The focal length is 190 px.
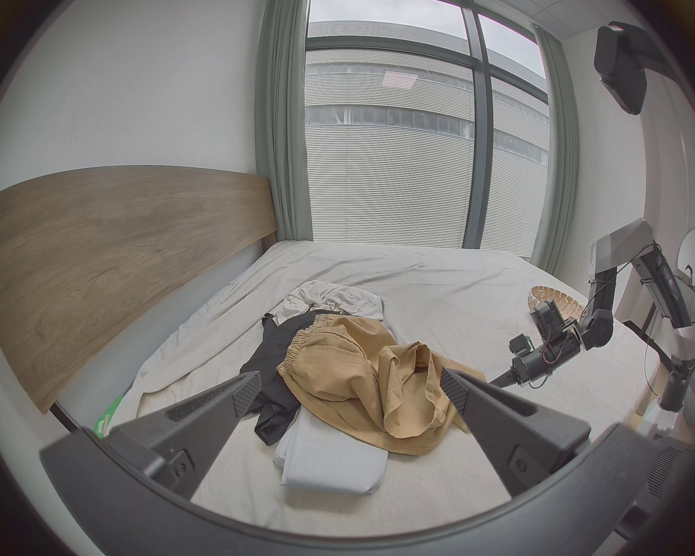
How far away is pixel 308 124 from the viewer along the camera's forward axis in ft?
3.92

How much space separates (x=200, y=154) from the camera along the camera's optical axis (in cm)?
60.7

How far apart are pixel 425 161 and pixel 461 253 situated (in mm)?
752

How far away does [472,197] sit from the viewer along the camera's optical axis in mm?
1377

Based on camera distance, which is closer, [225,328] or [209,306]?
[225,328]

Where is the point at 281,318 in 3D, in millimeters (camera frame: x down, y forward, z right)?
(109, 499, -178)

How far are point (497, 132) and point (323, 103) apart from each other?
1397 mm

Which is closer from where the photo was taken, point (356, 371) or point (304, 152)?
point (356, 371)

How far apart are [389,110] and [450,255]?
3.824ft

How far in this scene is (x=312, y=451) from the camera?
215 millimetres

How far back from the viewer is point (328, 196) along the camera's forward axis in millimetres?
1400

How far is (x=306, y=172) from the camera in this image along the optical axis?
1.22 m

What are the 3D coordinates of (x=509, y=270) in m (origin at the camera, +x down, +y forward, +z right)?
(-0.044, 0.977, 0.991)

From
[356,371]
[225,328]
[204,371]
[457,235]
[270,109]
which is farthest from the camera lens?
[457,235]

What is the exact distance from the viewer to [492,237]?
4.626ft

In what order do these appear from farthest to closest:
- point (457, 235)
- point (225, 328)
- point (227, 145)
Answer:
point (457, 235) > point (227, 145) > point (225, 328)

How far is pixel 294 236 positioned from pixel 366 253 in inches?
22.66

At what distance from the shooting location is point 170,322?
1.531ft

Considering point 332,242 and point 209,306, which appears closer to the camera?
point 209,306

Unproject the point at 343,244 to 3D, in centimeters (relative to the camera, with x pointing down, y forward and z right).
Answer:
(-23.4, 134.6, -2.8)

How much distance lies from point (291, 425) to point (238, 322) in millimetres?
368

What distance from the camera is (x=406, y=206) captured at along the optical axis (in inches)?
56.25

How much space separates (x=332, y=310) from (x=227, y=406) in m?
0.51
